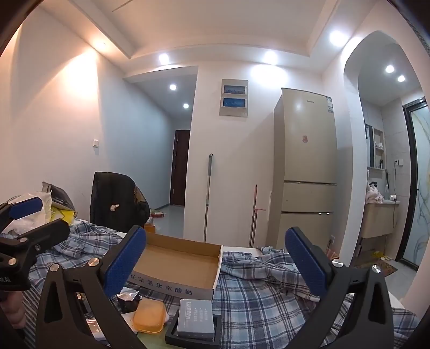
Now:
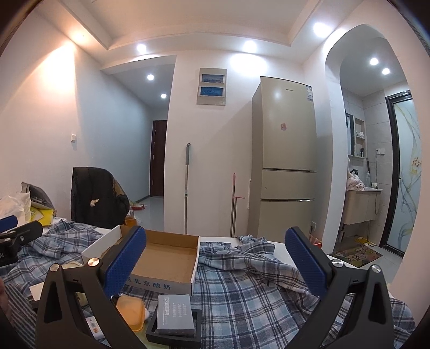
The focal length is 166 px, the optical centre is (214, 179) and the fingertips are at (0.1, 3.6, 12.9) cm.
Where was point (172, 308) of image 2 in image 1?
[194, 312]
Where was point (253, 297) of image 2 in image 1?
[272, 306]
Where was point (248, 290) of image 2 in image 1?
[267, 298]
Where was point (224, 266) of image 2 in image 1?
[245, 275]
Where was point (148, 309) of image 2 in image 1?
[168, 312]
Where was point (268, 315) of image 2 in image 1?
[285, 323]
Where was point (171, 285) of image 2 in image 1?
[193, 290]
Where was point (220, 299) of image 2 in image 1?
[239, 306]
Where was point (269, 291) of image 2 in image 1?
[287, 300]
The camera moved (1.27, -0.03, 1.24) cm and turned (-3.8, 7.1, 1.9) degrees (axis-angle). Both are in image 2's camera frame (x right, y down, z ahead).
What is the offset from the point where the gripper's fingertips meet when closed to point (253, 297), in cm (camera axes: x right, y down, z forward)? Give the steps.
In image 1: (272, 306)
Lens distortion: too large to triangulate
Estimated depth ≈ 23.5 cm
Right of the camera ≈ 7.1 cm
Down from the camera ≈ 21.2 cm
From the fingertips = (right, down, depth) − fingertips = (7.1, 21.2, 23.5) − (0.1, 3.6, 12.9) = (7.0, 17.6, 10.6) cm
Would closing now pinch that exact spot? no
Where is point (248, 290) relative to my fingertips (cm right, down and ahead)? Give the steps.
In image 1: (267, 298)
Lens distortion: too large to triangulate
Estimated depth ≈ 25.8 cm
Right of the camera ≈ 6.4 cm
Down from the camera ≈ 21.0 cm
From the fingertips = (right, down, depth) − fingertips = (6.4, 21.0, 25.8) − (0.1, 3.6, 12.9) = (6.3, 17.4, 12.9) cm
Would closing now pinch that exact spot? no
